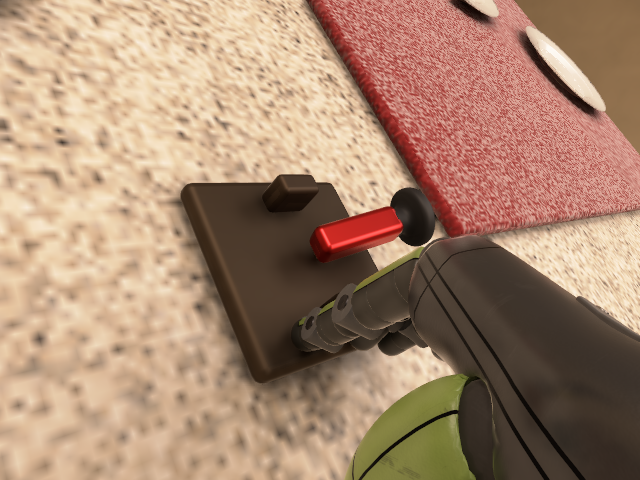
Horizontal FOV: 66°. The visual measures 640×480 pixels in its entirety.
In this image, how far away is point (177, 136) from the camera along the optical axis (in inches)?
10.14

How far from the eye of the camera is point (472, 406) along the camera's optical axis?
3.62 inches

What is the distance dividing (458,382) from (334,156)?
9.89 inches

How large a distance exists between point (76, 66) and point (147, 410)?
17.4 cm

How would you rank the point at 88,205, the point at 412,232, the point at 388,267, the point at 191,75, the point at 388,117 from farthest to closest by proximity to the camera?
the point at 388,117
the point at 191,75
the point at 412,232
the point at 88,205
the point at 388,267

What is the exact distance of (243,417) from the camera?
0.19 metres

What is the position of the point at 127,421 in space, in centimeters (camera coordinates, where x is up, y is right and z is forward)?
(-6.2, -6.6, 16.8)

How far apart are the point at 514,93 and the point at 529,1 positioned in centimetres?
430.9

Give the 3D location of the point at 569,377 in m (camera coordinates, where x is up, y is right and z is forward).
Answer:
(-0.022, 0.040, 0.078)

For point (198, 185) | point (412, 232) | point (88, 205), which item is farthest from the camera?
point (412, 232)

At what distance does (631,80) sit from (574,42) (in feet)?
1.83

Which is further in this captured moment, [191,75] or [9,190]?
[191,75]

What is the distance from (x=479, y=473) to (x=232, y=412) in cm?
12.4

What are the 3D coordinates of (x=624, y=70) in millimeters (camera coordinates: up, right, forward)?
(1295, 2327, 3737)

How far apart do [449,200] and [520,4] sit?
4.68 metres

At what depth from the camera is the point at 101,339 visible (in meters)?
0.18

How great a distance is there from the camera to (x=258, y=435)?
0.632 feet

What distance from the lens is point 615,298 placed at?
0.48 m

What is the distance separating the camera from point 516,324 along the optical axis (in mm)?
95

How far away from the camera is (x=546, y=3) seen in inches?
161.32

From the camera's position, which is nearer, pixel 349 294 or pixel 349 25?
pixel 349 294

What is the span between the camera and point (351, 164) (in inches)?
13.38

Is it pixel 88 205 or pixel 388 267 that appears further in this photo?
pixel 88 205
